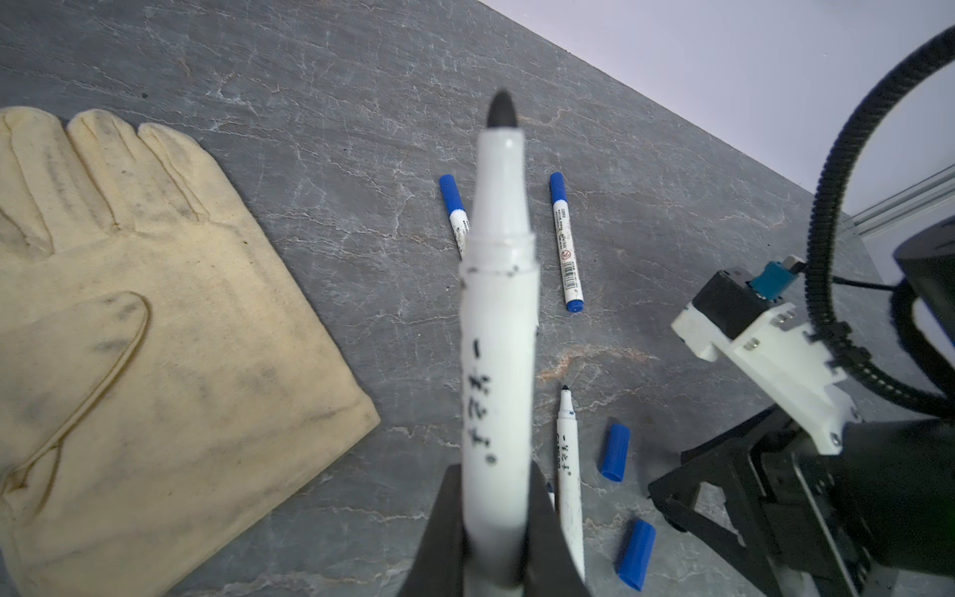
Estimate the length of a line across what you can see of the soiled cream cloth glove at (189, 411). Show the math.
True span ≈ 22.3 cm
Endpoints: (189, 137), (189, 571)
Span in pixels = 571 - 137 = 434 px
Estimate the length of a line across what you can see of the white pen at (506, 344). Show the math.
True span ≈ 1.2 cm
Endpoints: (461, 344), (534, 344)
Span in pixels = 534 - 461 = 73 px
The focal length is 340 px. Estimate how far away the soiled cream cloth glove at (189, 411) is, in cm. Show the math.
Distance from the camera = focal length · true span / span in pixels = 340 · 22.3 / 434 = 17.5 cm
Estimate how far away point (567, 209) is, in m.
0.313
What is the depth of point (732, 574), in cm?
23.5
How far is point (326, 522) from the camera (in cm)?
16.8
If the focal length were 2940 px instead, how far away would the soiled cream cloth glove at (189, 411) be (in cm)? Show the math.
Distance from the camera = focal length · true span / span in pixels = 2940 · 22.3 / 434 = 151.1 cm
